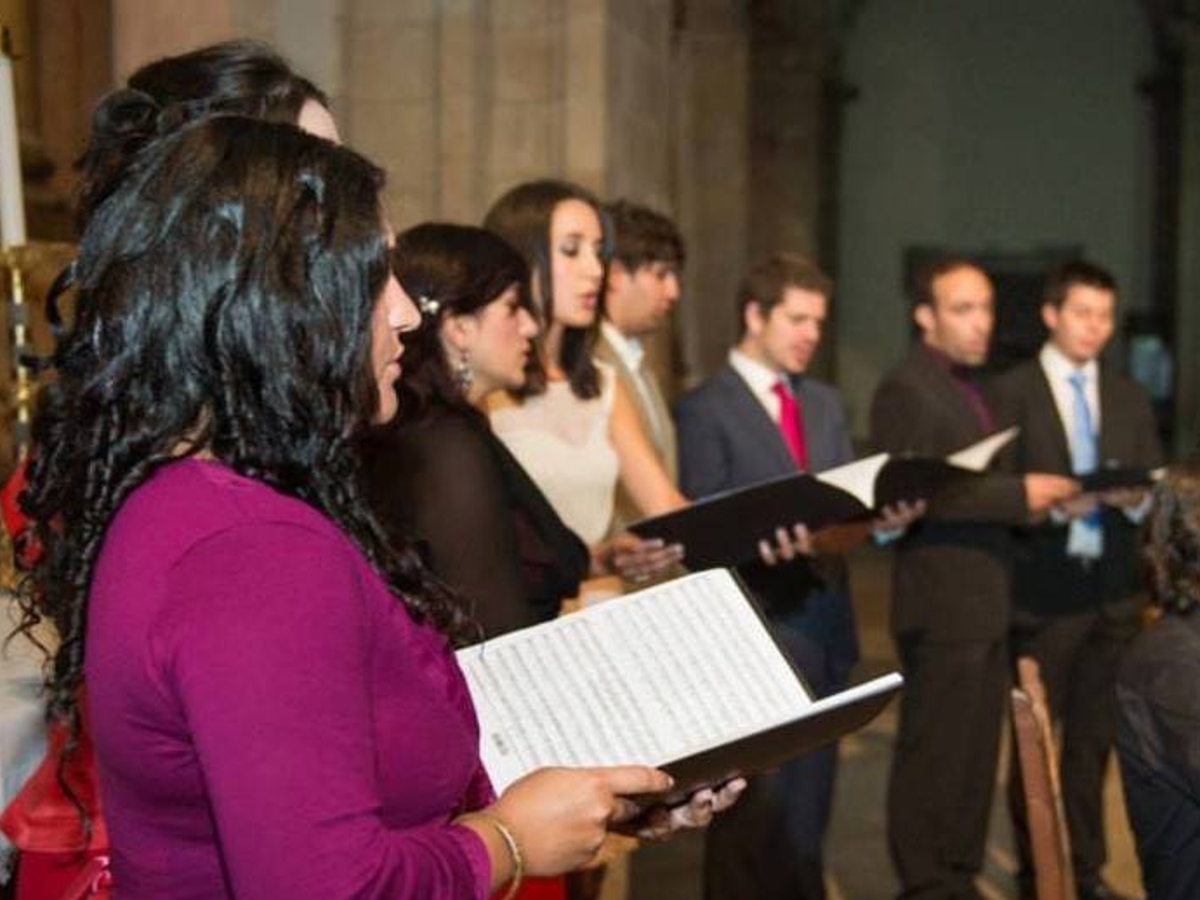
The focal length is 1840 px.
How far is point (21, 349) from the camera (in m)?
3.15
